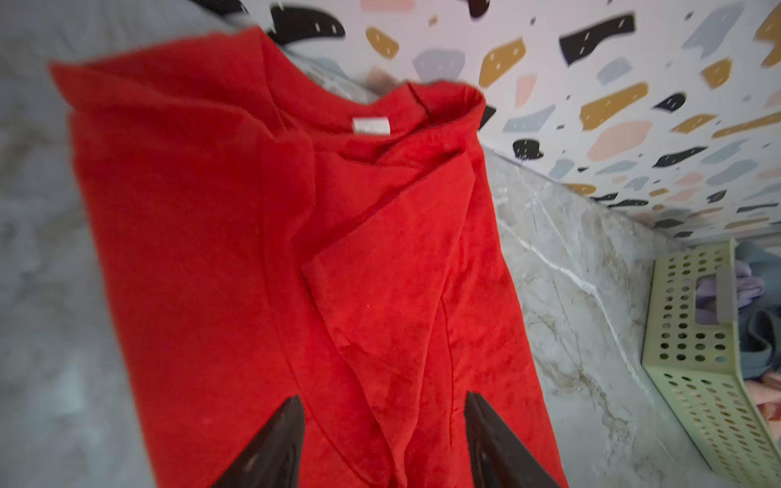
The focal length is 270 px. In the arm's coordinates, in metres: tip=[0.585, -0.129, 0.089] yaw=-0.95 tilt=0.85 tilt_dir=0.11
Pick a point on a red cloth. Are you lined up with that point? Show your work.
Red cloth: pixel (299, 251)
Spot straight below the gripper: (320, 381)
Error right in the image ≈ -0.018 m
Error up in the image ≈ 0.068 m
Image right, in the arm's axes = (cos(yaw), sin(yaw)) = (cos(-0.95), sin(-0.95)) = (0.582, -0.813)
Image up, in the arm's axes = (-sin(yaw), cos(yaw)) = (0.813, 0.582)
Move = error right × image right + error up × image up = -0.018 × (0.582, -0.813) + 0.068 × (0.813, 0.582) = (0.045, 0.054) m
New position = tip + move = (0.585, -0.129) + (0.045, 0.054) = (0.630, -0.075) m
Length of the move = √(0.045² + 0.054²) = 0.070 m
Lined up (within 0.02 m)? 0.070 ≥ 0.02, so no
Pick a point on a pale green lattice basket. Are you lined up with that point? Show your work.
Pale green lattice basket: pixel (690, 353)
Spot straight below the gripper: (320, 381)
Error right in the image ≈ 0.415 m
Error up in the image ≈ 0.002 m
Image right, in the arm's axes = (cos(yaw), sin(yaw)) = (cos(-0.95), sin(-0.95)) = (0.582, -0.813)
Image up, in the arm's axes = (-sin(yaw), cos(yaw)) = (0.813, 0.582)
Move = error right × image right + error up × image up = 0.415 × (0.582, -0.813) + 0.002 × (0.813, 0.582) = (0.243, -0.336) m
New position = tip + move = (0.585, -0.129) + (0.243, -0.336) = (0.828, -0.465) m
Length of the move = √(0.243² + (-0.336)²) = 0.415 m
Lined up (within 0.02 m)? 0.415 ≥ 0.02, so no
